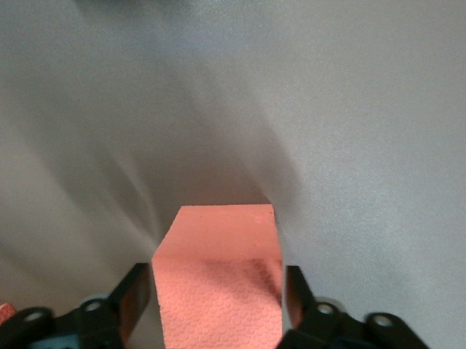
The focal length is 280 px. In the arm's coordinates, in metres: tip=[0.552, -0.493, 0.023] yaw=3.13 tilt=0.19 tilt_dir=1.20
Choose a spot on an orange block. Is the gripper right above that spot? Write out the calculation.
Orange block: pixel (217, 258)
Where the gripper would land: (217, 284)
Gap right in the image ≈ 0.006 m
Gap up in the image ≈ 0.036 m
Image right, in the arm's axes = (cos(yaw), sin(yaw)) = (cos(3.13), sin(3.13)) = (-1.000, 0.012)
Image up, in the arm's axes = (-sin(yaw), cos(yaw)) = (-0.012, -1.000)
Move = gap right × image right + gap up × image up = 0.006 × (-1.000, 0.012) + 0.036 × (-0.012, -1.000) = (-0.006, -0.036) m
Goal = tip + move = (0.552, -0.493) + (-0.006, -0.036) = (0.546, -0.529) m
Length of the move = √((-0.006)² + (-0.036)²) = 0.036 m
Lined up (within 0.02 m)? 0.036 ≥ 0.02, so no
